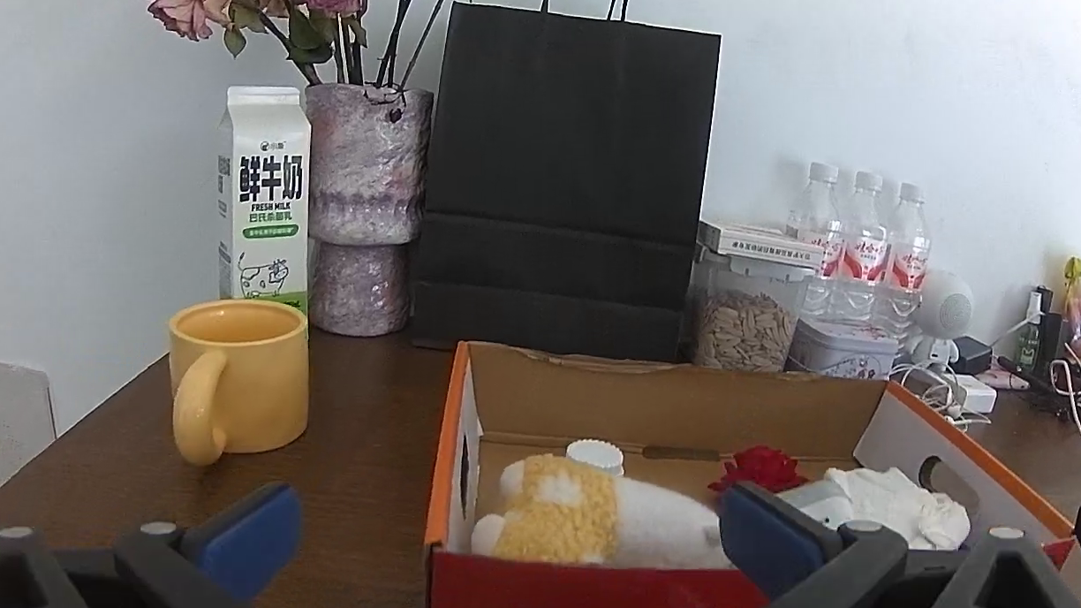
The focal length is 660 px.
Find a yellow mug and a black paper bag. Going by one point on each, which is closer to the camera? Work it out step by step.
Yellow mug: at (239, 376), depth: about 37.6 cm
Black paper bag: at (569, 195), depth: about 59.3 cm
Comparison: 37.6 < 59.3
Closer to the camera: yellow mug
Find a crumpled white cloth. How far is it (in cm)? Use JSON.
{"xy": [900, 502], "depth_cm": 31.4}
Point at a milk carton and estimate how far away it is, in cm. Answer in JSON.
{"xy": [264, 195], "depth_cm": 53.7}
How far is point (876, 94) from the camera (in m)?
0.66
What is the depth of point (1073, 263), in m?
0.67
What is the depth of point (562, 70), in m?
0.57
